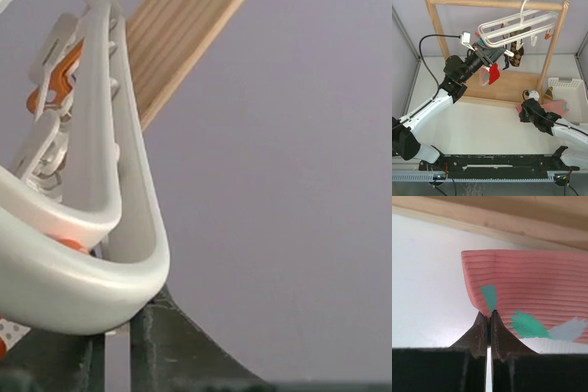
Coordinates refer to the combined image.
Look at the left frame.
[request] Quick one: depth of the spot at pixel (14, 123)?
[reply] approximately 77.9 cm
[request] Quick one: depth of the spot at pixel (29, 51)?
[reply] approximately 75.6 cm
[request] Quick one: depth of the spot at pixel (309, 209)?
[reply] approximately 72.1 cm
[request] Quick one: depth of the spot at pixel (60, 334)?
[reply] approximately 9.1 cm
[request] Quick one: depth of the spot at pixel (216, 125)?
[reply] approximately 72.5 cm
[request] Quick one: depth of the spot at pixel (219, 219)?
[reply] approximately 74.4 cm
